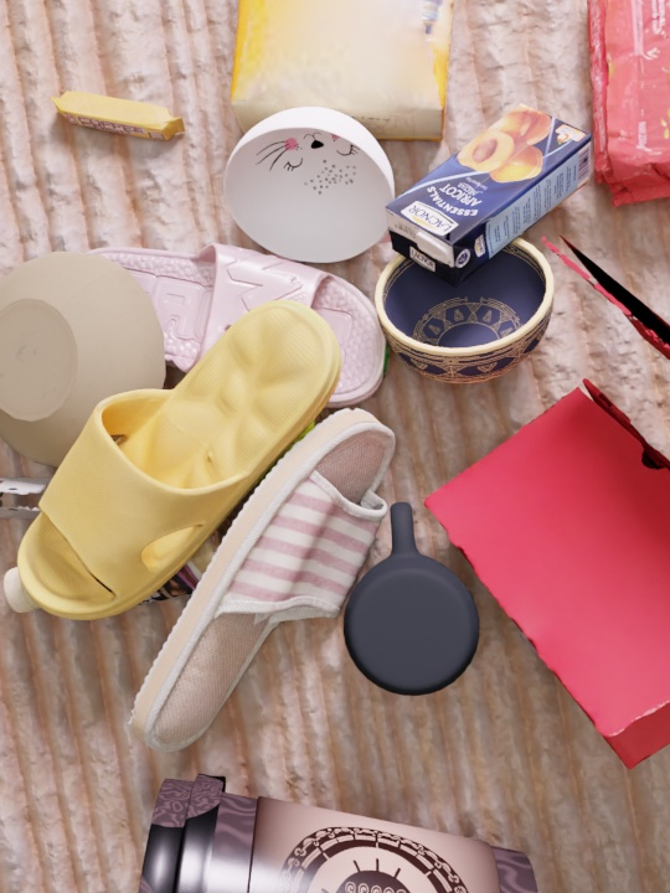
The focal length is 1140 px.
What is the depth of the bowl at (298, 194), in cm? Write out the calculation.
Edges: (223, 184), (394, 184)
Real size ≈ 11.5 cm
Size in pixels = 394 - 223 = 171 px
Depth = focal length × real size / size in pixels = 1140 × 11.5 / 171 = 76.7 cm
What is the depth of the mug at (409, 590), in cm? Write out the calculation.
Edges: (406, 502), (406, 695)
Real size ≈ 12.4 cm
Size in pixels = 695 - 502 = 193 px
Depth = focal length × real size / size in pixels = 1140 × 12.4 / 193 = 73.2 cm
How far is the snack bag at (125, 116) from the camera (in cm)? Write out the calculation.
Edges: (52, 101), (183, 124)
Real size ≈ 9.6 cm
Size in pixels = √((183 - 52)² + (124 - 101)²) = 133 px
Depth = focal length × real size / size in pixels = 1140 × 9.6 / 133 = 82.3 cm
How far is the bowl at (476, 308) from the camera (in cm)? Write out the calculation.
Edges: (374, 302), (554, 302)
Real size ≈ 11.8 cm
Size in pixels = 554 - 374 = 180 px
Depth = focal length × real size / size in pixels = 1140 × 11.8 / 180 = 74.7 cm
